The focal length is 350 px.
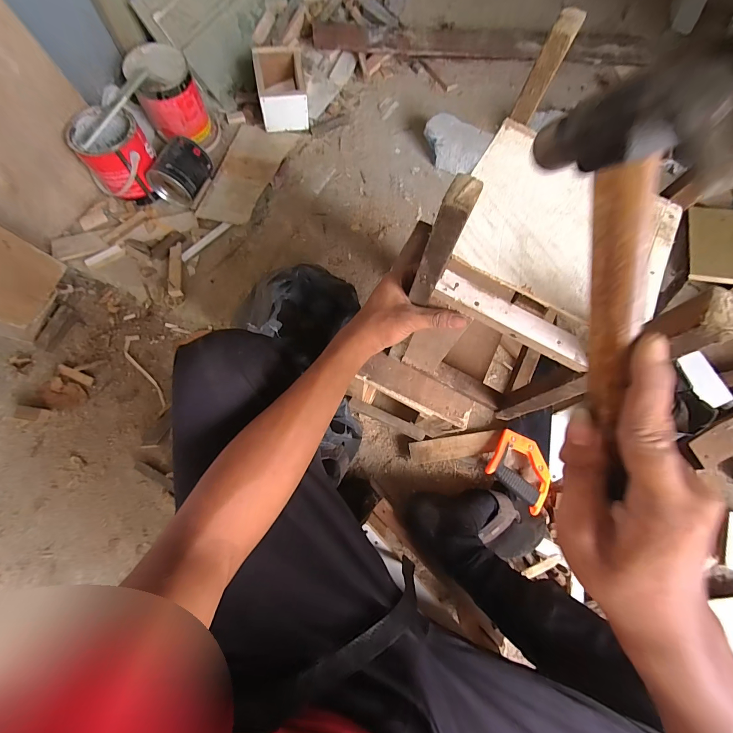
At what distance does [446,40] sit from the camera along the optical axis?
42.84 inches

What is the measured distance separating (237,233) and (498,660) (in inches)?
37.87

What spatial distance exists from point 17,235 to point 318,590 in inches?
39.43

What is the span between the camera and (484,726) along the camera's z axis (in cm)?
35.0

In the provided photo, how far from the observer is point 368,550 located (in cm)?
38.5

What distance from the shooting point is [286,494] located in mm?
327

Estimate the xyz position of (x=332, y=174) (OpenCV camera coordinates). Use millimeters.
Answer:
(-93, -527, 947)

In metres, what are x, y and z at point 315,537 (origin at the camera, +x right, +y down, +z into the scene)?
(-0.054, 0.181, 0.366)

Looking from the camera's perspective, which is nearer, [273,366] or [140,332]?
[273,366]

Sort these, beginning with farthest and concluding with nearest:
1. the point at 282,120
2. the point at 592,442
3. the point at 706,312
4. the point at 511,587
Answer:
the point at 282,120, the point at 511,587, the point at 706,312, the point at 592,442

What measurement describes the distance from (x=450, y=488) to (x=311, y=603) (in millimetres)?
465

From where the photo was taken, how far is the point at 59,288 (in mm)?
853

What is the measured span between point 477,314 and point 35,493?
3.078ft

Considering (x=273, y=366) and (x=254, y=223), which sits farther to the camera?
(x=254, y=223)

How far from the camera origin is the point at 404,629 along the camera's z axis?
356 millimetres

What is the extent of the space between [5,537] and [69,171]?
0.834m

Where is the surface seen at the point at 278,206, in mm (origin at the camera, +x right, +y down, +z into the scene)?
(-231, -422, 910)

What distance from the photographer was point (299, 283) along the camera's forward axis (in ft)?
2.225

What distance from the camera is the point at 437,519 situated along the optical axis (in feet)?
1.954

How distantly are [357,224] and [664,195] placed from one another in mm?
656

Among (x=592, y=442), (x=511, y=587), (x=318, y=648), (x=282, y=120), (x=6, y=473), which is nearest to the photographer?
(x=592, y=442)

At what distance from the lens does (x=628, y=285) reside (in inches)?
6.04
